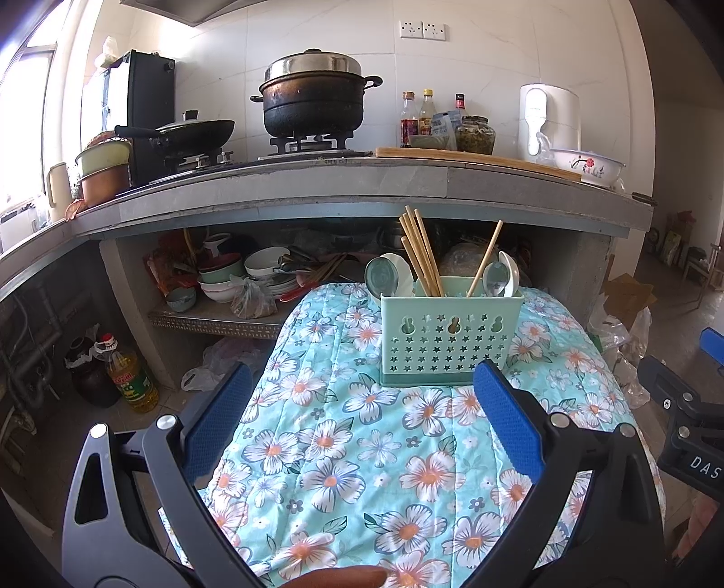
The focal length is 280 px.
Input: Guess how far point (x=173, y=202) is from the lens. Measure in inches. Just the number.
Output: 19.4
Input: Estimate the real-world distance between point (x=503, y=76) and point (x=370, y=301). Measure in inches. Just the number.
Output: 39.6
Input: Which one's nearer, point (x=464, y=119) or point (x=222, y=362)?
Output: point (x=464, y=119)
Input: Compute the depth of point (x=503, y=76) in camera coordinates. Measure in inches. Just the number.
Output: 28.9
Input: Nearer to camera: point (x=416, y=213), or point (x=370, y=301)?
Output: point (x=416, y=213)
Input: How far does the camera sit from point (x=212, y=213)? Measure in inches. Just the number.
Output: 20.5
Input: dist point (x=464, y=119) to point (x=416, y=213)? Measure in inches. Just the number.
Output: 23.1
